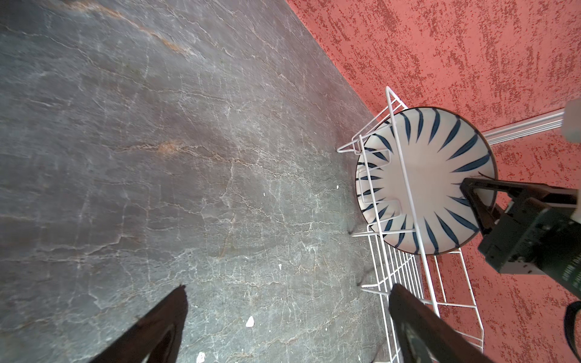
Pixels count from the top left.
Can you see if the round plate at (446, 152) is left of the fingertips?
1. No
2. Yes
1.
Quick check: fingertips to the round plate, along the approach axis, how far?
1. 8 in
2. 5 in
1.
